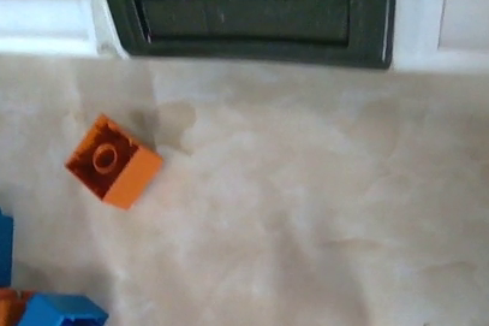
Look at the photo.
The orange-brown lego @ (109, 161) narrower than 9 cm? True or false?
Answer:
true
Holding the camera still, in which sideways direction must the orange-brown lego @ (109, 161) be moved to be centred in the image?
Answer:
right
